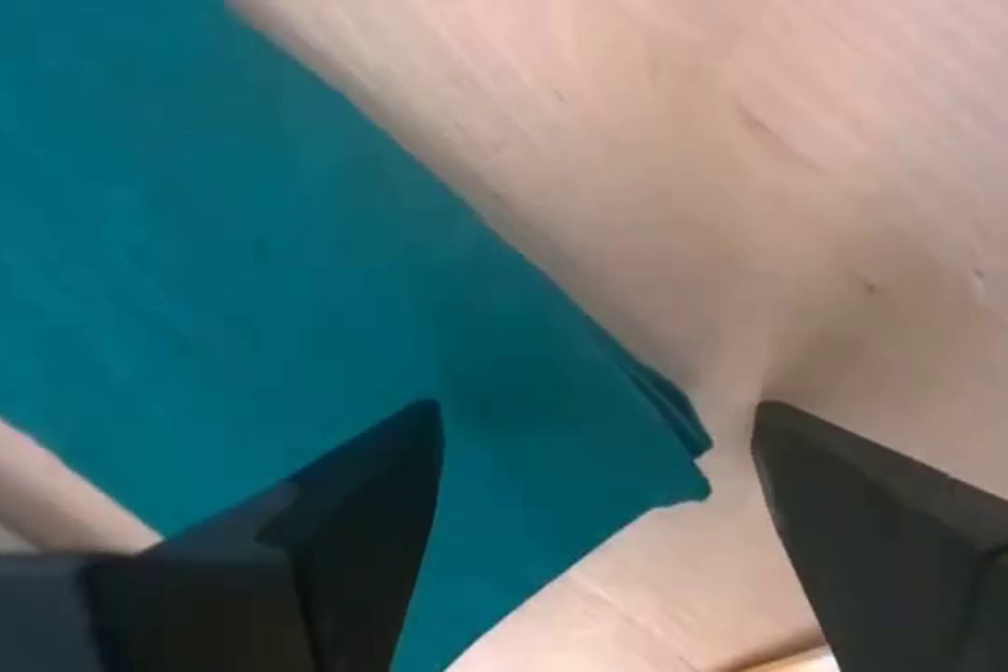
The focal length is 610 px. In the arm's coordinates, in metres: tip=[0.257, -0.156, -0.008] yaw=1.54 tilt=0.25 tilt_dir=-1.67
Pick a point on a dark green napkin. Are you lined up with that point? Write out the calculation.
Dark green napkin: at (236, 286)
Going straight down, the gripper lands at: (612, 429)
Error right in the image ≈ -0.075 m
Error up in the image ≈ 0.024 m
Image right, in the arm's axes = (cos(yaw), sin(yaw)) = (cos(1.54), sin(1.54)) = (0.031, 1.000)
Image up, in the arm's axes = (-sin(yaw), cos(yaw)) = (-1.000, 0.031)
Move = error right * image right + error up * image up = -0.075 * (0.031, 1.000) + 0.024 * (-1.000, 0.031) = (-0.026, -0.074) m
New position = tip + move = (0.257, -0.156) + (-0.026, -0.074) = (0.231, -0.230) m
Distance to move = sqrt((-0.026)^2 + (-0.074)^2) = 0.078 m
Lined up (within 0.02 m)? 0.078 >= 0.02, so no
